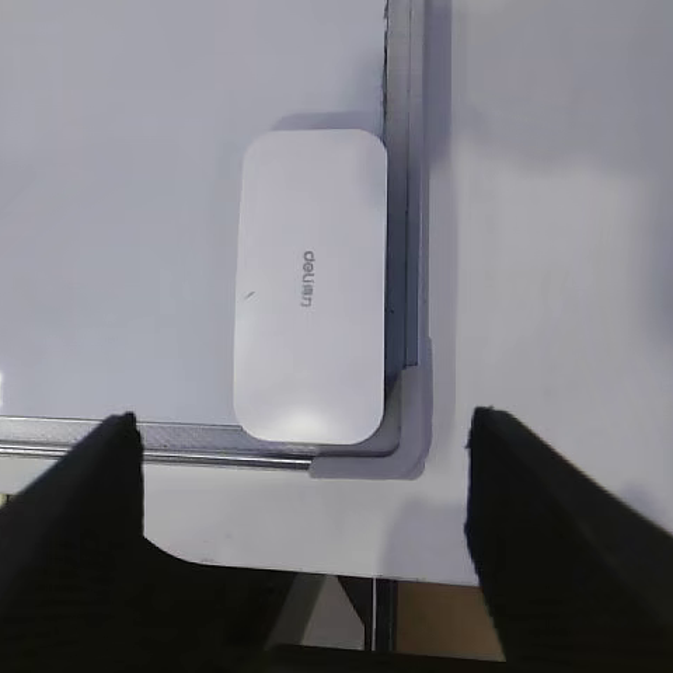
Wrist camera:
Query: Is the gap between the fingertips and the eraser at (x=311, y=281) smaller than 0.1 metres? Return a boolean.
Result: false
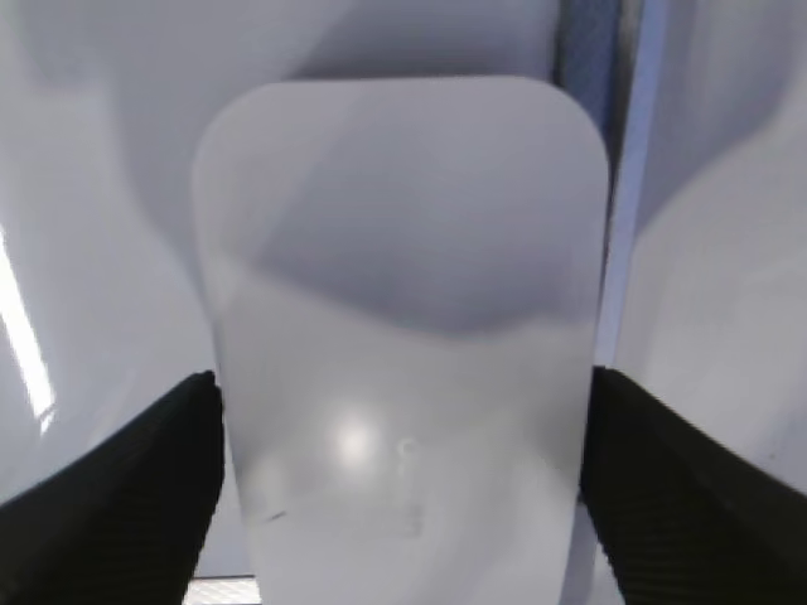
Query: Is the gap between the fingertips and the white eraser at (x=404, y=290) smaller than 0.079 metres? Return a boolean.
Result: true
